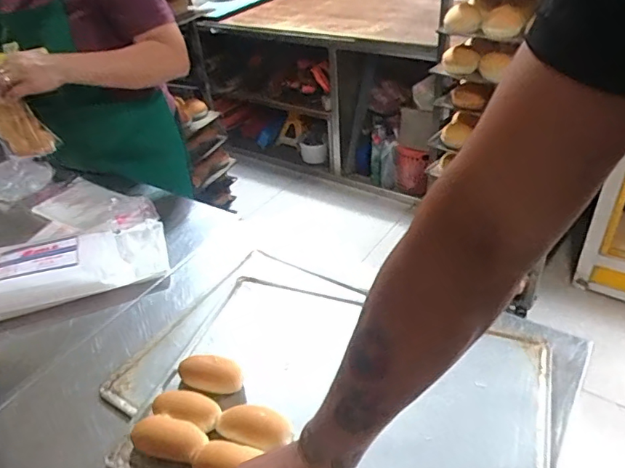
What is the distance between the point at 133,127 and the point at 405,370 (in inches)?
35.72

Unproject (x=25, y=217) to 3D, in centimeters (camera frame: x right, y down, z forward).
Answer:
(-60.4, -3.4, 105.8)

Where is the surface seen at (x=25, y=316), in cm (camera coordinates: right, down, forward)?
(-42.4, 12.2, 74.1)

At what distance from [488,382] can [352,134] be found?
1670 millimetres

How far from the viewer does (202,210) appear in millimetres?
956

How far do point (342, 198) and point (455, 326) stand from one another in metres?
1.81

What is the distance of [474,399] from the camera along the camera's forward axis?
1.889ft

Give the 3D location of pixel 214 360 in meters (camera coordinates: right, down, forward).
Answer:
(-0.121, 0.155, 0.617)

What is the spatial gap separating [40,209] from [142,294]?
13.16 inches

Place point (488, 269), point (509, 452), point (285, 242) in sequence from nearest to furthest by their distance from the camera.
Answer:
point (488, 269)
point (509, 452)
point (285, 242)

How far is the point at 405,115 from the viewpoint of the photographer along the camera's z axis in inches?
77.66

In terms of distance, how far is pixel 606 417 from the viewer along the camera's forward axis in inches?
52.11

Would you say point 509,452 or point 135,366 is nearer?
point 509,452

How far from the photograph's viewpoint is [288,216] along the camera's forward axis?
2.11 m

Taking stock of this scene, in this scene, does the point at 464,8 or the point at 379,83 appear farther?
the point at 379,83

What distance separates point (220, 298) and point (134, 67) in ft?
1.57

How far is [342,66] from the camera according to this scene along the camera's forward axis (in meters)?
1.89

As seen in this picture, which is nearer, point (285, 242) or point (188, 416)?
point (188, 416)

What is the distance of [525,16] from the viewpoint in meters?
1.10

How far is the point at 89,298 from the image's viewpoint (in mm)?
761

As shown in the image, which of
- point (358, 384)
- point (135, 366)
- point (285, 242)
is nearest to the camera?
point (358, 384)

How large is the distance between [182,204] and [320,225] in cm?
115.0

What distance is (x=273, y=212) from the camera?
208.2 centimetres
